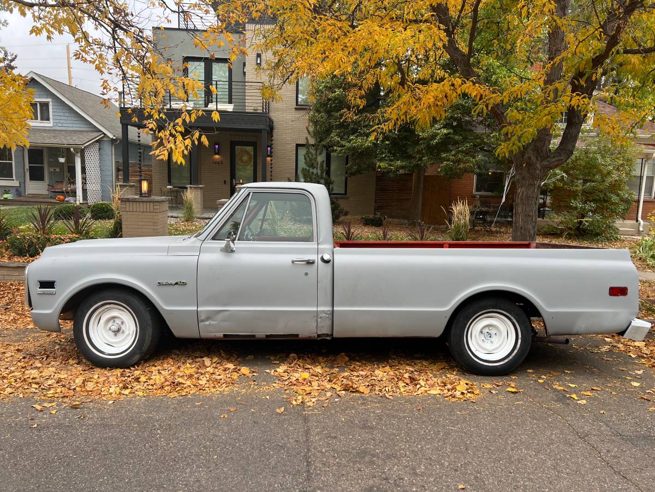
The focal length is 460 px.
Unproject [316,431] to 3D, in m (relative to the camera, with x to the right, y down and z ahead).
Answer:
(-0.08, 1.40, 3.49)

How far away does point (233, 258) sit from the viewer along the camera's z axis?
14.6ft

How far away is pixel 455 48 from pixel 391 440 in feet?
21.2

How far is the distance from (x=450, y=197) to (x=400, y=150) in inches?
167

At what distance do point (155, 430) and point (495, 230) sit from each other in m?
14.9

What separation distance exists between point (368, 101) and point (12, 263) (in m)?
11.7

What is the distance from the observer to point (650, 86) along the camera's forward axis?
735cm

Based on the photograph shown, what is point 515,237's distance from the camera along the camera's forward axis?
25.6ft

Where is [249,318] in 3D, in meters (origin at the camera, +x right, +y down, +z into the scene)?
(-0.75, 0.69, 4.45)

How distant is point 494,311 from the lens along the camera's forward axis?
4496mm

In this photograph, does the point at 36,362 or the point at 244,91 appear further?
the point at 244,91

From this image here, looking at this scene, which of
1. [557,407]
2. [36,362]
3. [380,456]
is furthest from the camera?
[36,362]

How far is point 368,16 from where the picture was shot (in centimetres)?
789

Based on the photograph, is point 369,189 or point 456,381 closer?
point 456,381

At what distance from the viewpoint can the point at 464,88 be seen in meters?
7.10

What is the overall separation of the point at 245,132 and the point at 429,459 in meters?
17.8

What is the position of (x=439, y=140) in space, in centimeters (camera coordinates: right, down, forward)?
(338, -319, 1403)

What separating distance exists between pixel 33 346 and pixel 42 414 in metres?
2.00

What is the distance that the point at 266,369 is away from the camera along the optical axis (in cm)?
463

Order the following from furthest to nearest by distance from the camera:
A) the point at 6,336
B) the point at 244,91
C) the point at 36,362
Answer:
the point at 244,91
the point at 6,336
the point at 36,362

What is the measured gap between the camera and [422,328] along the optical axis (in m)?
4.51

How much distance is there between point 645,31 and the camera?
6.95 metres
